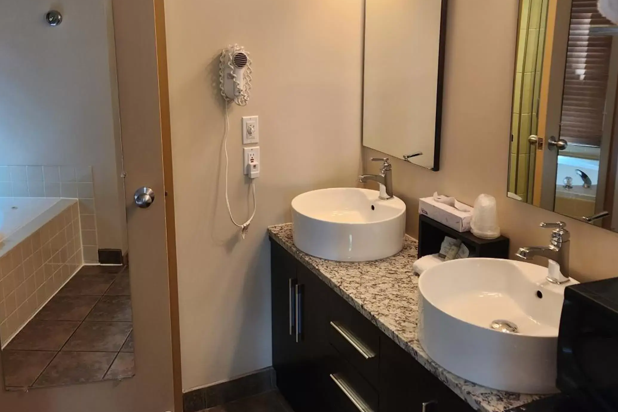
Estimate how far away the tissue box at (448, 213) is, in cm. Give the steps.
Endpoints: (419, 199), (470, 221)
Physical span ≈ 19.1 cm
Span in pixels = √((470 - 419)² + (221 - 199)²) = 56 px
Focal length ≈ 560 px
Distance = focal length × physical span / span in pixels = 560 × 19.1 / 56 = 191.0 cm
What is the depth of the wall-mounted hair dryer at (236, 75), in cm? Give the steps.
Endpoints: (236, 45), (236, 105)
Physical span ≈ 23.1 cm
Span in pixels = 105 - 45 = 60 px
Distance = focal length × physical span / span in pixels = 560 × 23.1 / 60 = 215.6 cm
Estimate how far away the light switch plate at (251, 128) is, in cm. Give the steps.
Endpoints: (250, 115), (250, 144)
Physical span ≈ 11.9 cm
Span in pixels = 144 - 115 = 29 px
Distance = focal length × physical span / span in pixels = 560 × 11.9 / 29 = 229.8 cm
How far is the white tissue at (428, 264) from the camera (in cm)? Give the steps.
Endpoints: (412, 272), (440, 256)
Physical span ≈ 10.8 cm
Span in pixels = √((440 - 412)² + (272 - 256)²) = 32 px
Distance = focal length × physical span / span in pixels = 560 × 10.8 / 32 = 189.0 cm
